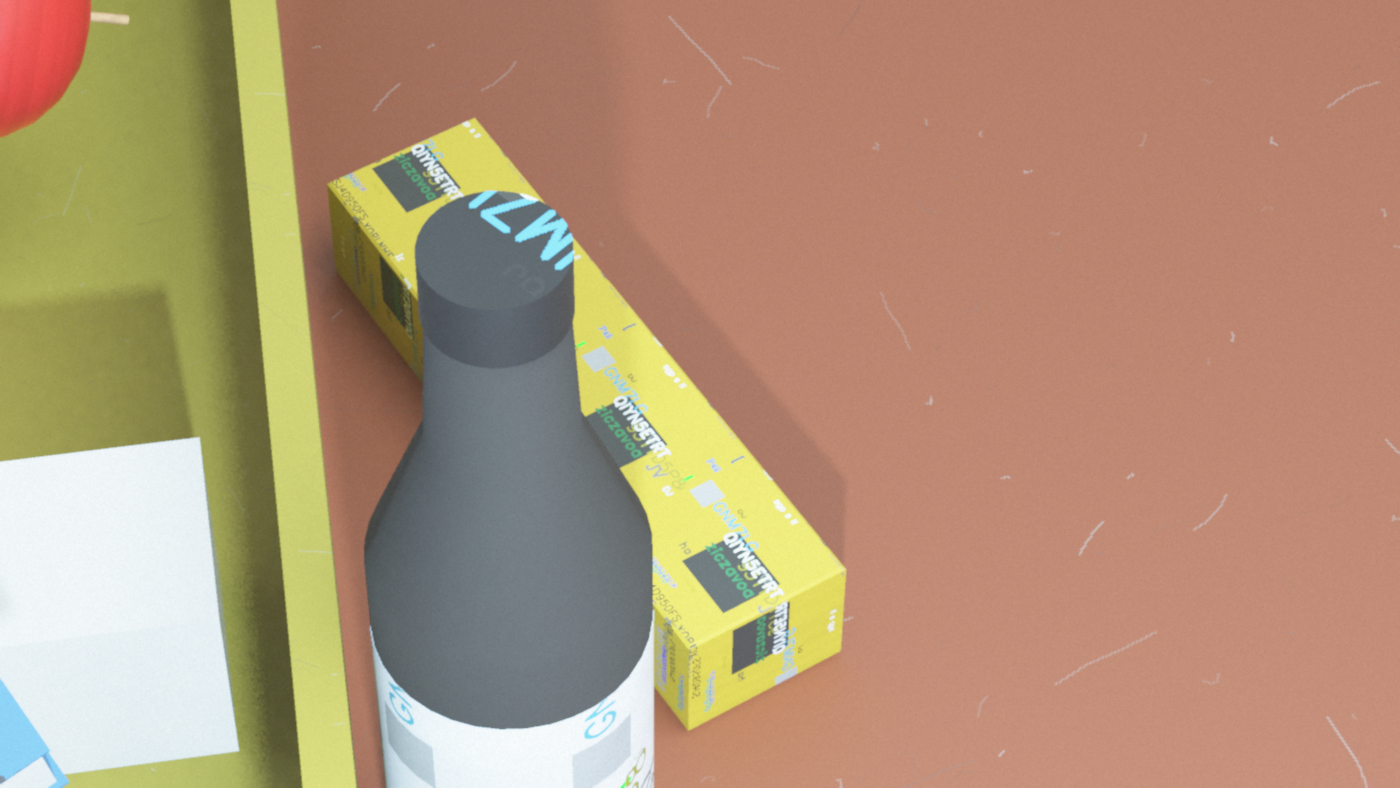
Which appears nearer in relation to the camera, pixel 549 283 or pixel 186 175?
pixel 549 283

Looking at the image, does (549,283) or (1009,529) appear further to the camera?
(1009,529)

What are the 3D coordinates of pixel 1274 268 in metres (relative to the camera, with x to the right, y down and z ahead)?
(0.155, -0.034, 1.017)

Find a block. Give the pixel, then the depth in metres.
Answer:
[115, 606], 0.871 metres

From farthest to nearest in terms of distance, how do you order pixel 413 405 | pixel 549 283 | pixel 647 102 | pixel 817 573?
pixel 647 102 > pixel 413 405 > pixel 817 573 > pixel 549 283

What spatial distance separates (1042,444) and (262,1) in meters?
0.232

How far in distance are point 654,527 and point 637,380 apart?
0.152 ft

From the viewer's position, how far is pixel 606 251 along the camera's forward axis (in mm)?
1018

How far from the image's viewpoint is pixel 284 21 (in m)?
1.072

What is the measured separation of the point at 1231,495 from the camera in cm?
96.8

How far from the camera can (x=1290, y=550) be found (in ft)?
3.138

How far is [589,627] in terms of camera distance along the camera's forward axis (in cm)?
76.5

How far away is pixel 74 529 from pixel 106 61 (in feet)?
0.701

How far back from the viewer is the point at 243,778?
35.68 inches

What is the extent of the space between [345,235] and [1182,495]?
0.749ft

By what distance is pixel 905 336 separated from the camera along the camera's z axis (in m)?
1.000

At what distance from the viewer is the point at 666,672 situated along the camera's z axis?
3.000ft

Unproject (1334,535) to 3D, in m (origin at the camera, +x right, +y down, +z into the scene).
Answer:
(0.161, 0.036, 0.960)
